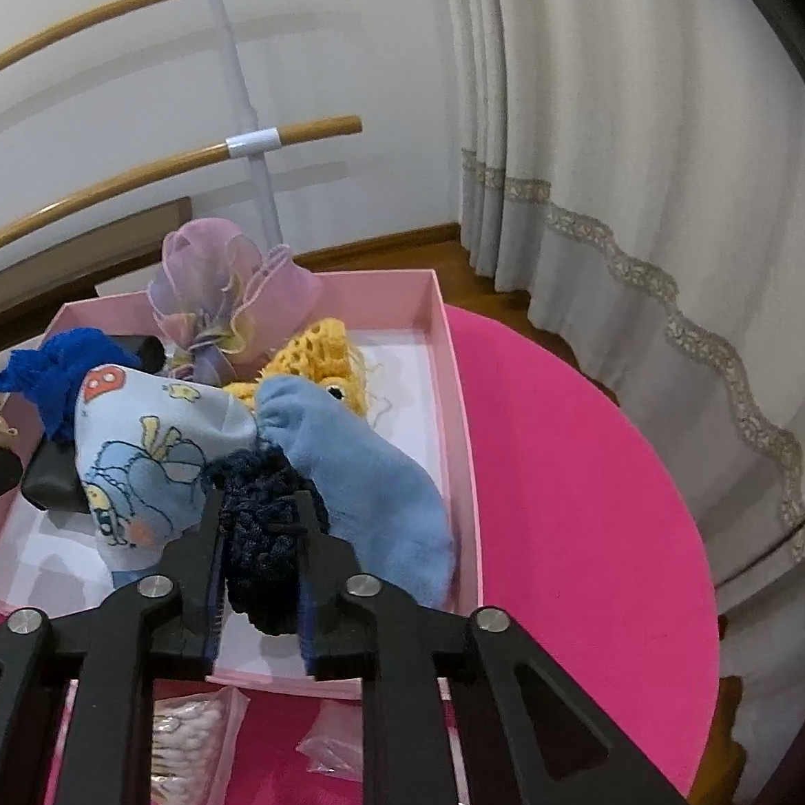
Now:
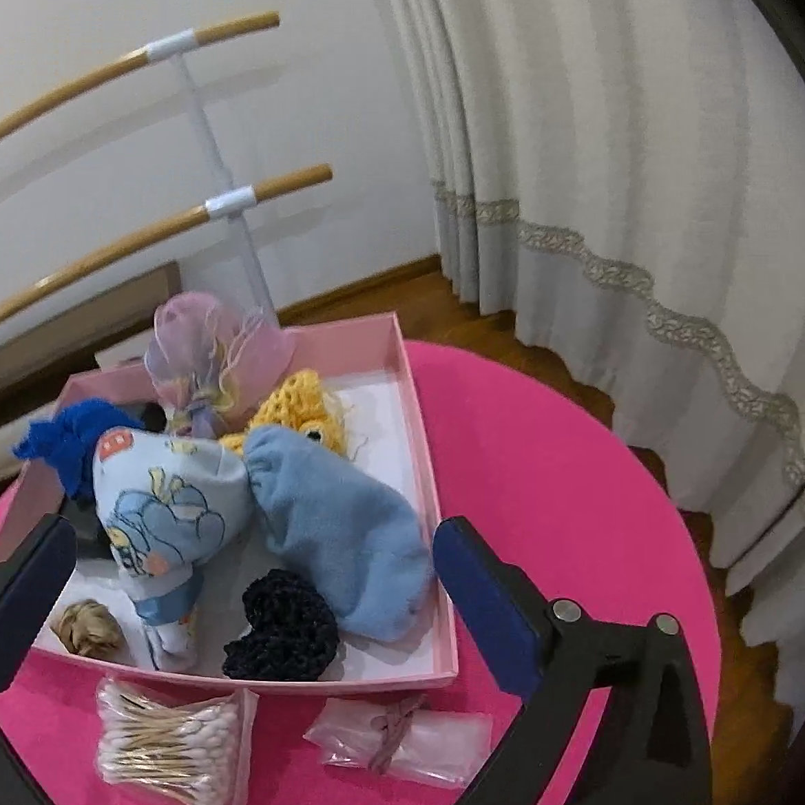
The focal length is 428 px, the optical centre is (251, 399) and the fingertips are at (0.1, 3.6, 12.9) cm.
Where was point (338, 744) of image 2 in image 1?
[329, 755]
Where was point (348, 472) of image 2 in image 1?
[373, 439]
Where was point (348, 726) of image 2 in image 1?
[343, 738]
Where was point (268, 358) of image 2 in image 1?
[289, 300]
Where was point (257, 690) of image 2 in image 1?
[248, 687]
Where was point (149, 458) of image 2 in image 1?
[142, 403]
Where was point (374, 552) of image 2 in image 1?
[394, 538]
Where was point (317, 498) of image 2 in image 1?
[338, 464]
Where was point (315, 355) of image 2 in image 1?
[340, 305]
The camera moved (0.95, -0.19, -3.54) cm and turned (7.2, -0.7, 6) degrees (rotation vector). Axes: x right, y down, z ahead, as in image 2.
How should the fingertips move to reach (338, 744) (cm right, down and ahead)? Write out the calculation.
Match in image 1: (329, 755)
Lens distortion: too large to triangulate
Estimated depth ≈ 13.0 cm
Right of the camera ≈ 3.6 cm
Down from the camera ≈ 14.2 cm
From the fingertips = (right, down, depth) - fingertips = (3.6, 14.2, 13.0) - (0.1, 3.6, 12.9) = (3.5, 10.6, 0.1) cm
Between the fingers? no
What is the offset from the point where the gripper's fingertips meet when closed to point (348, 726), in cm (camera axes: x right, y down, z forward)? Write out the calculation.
Match in image 1: (343, 738)
Lens distortion: too large to triangulate
Estimated depth ≈ 13.4 cm
Right of the camera ≈ 4.0 cm
Down from the camera ≈ 13.4 cm
From the fingertips = (right, down, depth) - fingertips = (4.0, 13.4, 13.4) - (0.1, 3.6, 12.9) = (3.9, 9.8, 0.5) cm
Between the fingers? no
